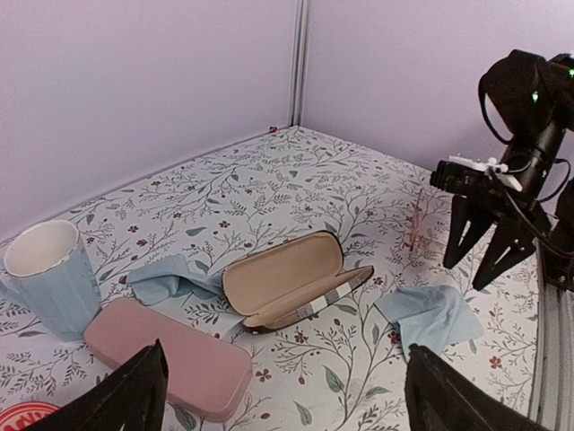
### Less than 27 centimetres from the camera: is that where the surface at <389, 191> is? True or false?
False

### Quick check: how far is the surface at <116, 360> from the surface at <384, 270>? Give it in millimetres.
The surface at <384, 270> lies at a distance from the surface at <116, 360> of about 334 millimetres.

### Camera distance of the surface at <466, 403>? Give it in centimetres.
The surface at <466, 403> sits 5.6 centimetres from the camera.

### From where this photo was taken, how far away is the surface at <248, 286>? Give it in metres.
The camera is separated from the surface at <248, 286> by 0.319 metres.

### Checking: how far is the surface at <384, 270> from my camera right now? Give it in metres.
The camera is separated from the surface at <384, 270> by 0.390 metres.

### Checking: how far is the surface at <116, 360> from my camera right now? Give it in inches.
The estimated depth of the surface at <116, 360> from the camera is 8.7 inches.

